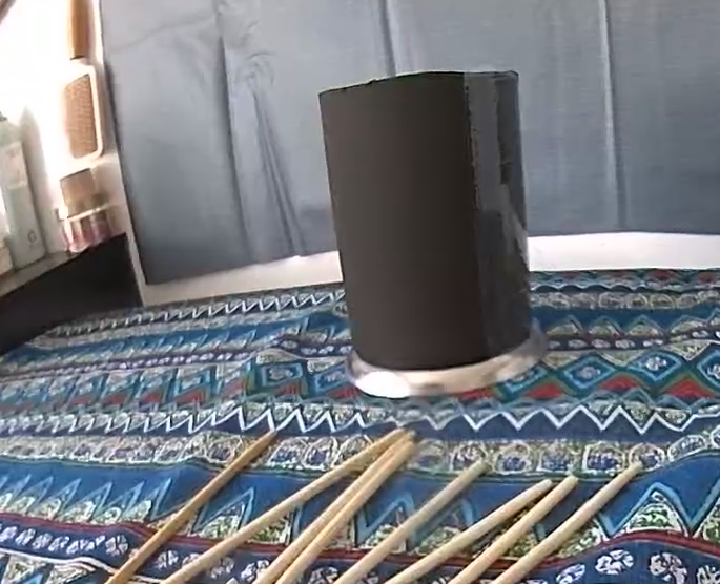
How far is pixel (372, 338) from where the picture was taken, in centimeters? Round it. 35 centimeters
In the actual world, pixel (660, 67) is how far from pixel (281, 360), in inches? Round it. 16 inches
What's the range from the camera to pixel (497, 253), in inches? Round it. 13 inches
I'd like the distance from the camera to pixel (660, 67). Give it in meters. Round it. 0.52 meters
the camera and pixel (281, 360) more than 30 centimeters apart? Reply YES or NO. YES
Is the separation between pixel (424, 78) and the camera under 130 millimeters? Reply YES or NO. NO
